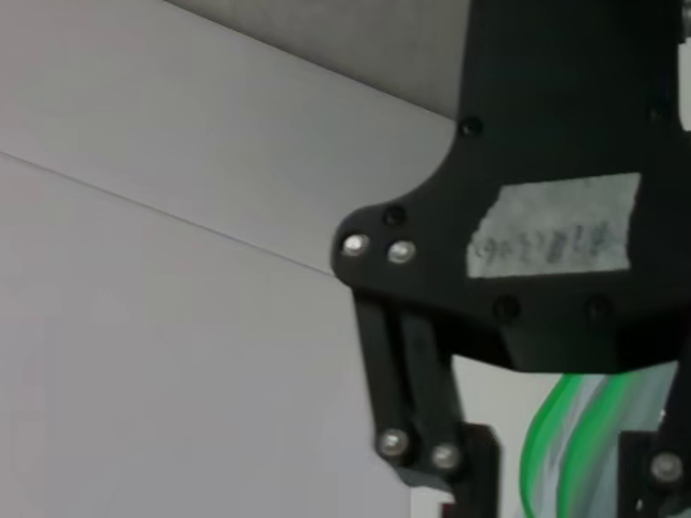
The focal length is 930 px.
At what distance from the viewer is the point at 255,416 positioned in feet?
2.094

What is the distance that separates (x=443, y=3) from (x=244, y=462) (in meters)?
0.527

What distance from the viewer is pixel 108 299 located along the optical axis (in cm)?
65.5

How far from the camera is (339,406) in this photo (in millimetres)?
678

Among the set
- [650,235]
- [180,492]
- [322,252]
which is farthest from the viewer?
[322,252]

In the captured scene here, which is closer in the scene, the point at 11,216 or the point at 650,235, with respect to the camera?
the point at 650,235

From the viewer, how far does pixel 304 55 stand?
970 millimetres

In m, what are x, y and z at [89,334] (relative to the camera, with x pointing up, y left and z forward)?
(-0.051, 0.173, 0.628)

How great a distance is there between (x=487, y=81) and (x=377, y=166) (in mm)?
714

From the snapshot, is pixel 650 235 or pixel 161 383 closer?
pixel 650 235

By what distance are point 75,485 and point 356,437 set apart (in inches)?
8.04

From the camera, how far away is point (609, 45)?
19.5cm

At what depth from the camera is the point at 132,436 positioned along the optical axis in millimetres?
587

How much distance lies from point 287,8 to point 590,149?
2.585 ft

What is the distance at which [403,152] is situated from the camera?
0.949 m

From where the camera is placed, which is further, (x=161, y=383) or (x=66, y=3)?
(x=66, y=3)

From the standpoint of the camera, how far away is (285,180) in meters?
0.835

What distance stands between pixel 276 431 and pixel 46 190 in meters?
0.253

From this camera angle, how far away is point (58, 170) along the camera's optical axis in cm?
72.0

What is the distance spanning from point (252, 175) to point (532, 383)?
39.4 centimetres

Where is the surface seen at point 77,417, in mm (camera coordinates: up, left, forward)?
(-100, 168, 580)

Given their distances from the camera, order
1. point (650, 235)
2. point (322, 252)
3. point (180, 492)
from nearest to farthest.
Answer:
point (650, 235), point (180, 492), point (322, 252)

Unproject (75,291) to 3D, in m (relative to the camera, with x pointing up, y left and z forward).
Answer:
(-0.023, 0.188, 0.649)
